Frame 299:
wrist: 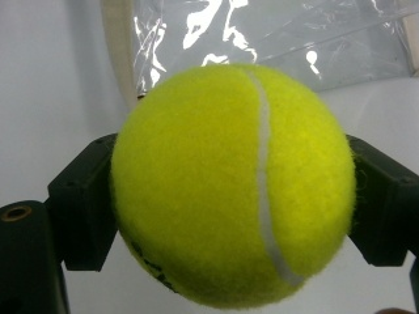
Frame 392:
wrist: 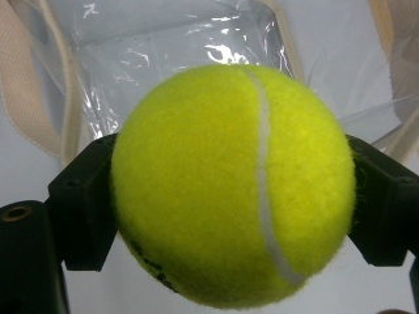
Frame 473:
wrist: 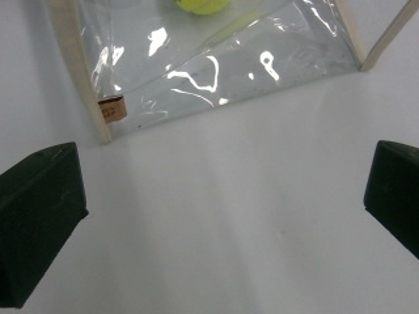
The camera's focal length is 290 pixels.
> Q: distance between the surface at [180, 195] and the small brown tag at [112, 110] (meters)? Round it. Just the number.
0.09
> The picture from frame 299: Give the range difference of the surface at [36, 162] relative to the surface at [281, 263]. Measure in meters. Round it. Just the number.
0.17
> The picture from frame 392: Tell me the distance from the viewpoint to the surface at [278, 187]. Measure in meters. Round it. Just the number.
0.06
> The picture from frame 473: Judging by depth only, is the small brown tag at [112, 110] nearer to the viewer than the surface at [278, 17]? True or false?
True
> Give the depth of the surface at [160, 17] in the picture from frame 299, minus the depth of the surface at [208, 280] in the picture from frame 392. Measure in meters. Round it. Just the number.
0.18
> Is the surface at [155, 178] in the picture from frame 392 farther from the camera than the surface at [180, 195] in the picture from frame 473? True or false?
False
